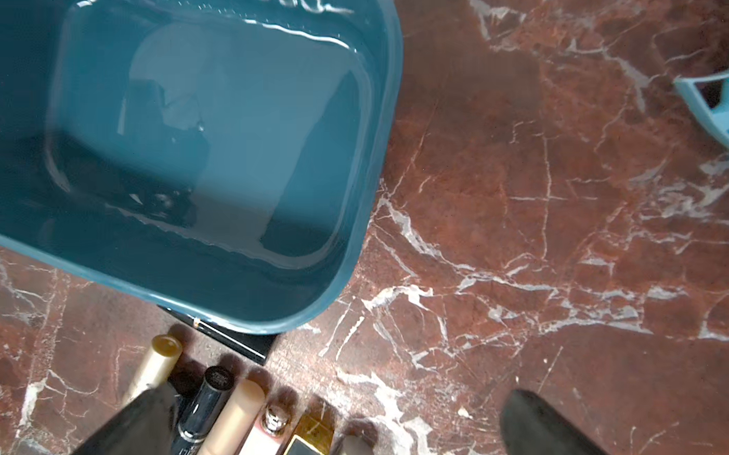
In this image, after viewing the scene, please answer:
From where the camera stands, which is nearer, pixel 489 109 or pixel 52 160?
pixel 489 109

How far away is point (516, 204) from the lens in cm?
20.7

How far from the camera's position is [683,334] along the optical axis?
208mm

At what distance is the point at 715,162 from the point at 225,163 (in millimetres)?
272

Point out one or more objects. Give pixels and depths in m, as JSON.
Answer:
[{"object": "dark lipstick tube", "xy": [192, 430], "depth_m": 0.223}]

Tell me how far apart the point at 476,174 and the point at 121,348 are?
0.27m

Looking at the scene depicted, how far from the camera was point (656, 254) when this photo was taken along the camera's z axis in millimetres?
204

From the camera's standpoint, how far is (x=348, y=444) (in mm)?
221

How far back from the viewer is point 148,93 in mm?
221

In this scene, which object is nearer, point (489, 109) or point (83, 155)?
point (489, 109)

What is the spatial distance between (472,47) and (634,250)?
0.14m

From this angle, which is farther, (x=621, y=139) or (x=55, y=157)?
(x=55, y=157)

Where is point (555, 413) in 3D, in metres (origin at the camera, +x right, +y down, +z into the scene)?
(0.042, 0.038, 0.084)

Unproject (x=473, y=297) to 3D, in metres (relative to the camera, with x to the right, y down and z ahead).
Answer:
(0.063, 0.038, 0.214)

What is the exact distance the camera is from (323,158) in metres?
0.21

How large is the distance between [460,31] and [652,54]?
0.10 metres

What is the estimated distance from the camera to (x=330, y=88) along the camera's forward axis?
0.671ft

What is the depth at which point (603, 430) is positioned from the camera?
0.22 meters
